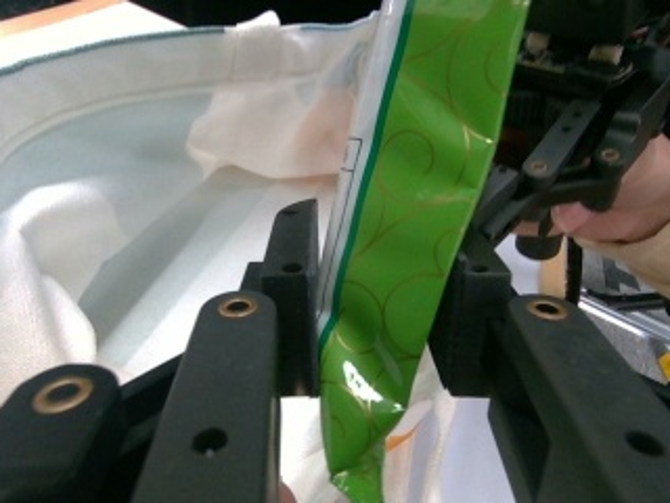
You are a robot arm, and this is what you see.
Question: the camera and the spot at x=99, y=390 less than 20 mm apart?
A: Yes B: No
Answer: B

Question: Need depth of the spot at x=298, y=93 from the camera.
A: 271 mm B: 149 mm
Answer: A

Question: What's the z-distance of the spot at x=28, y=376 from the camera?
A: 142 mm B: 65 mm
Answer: A

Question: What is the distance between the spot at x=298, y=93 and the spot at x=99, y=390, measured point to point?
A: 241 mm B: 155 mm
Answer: A

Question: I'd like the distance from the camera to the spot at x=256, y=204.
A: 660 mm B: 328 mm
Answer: B

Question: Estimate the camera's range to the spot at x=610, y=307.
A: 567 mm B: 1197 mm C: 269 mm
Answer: B

